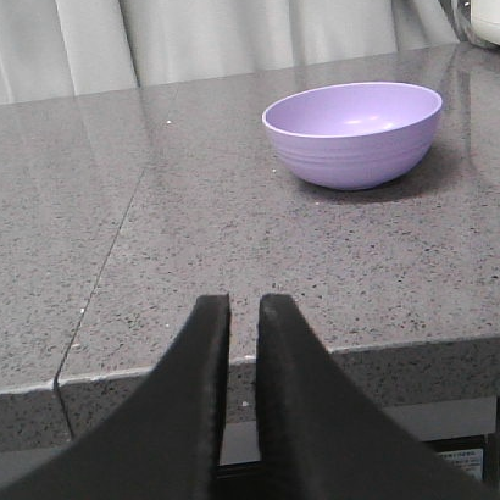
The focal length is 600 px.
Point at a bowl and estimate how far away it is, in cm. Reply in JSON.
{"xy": [348, 137], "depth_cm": 39.9}
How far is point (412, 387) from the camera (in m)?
0.304
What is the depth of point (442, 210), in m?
0.410
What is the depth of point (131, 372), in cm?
30.0
